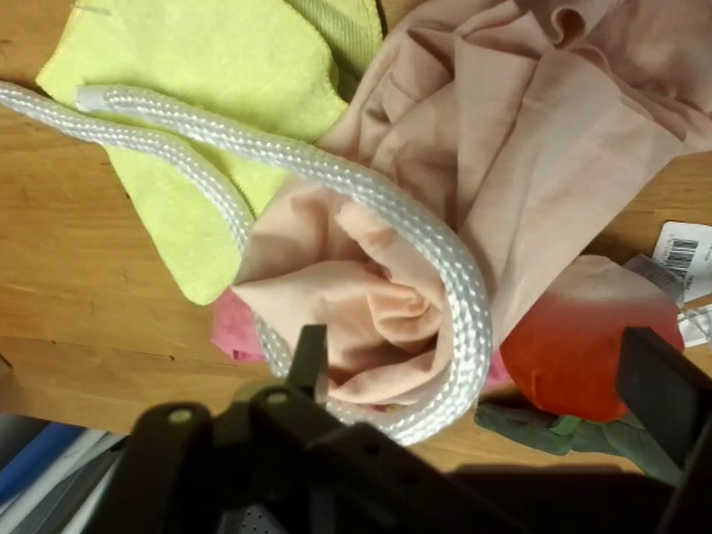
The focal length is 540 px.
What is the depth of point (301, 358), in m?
0.136
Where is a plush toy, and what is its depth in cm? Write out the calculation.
Location: (585, 334)
Edge pixels: (537, 407), (648, 282)
Size in the image = √((648 - 537)² + (407 - 282)²) = 167 px
Real size ≈ 7.8 cm
Depth = focal length × real size / size in the image = 540 × 7.8 / 167 = 25.2 cm
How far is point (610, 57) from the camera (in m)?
0.220
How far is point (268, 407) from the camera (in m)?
0.112
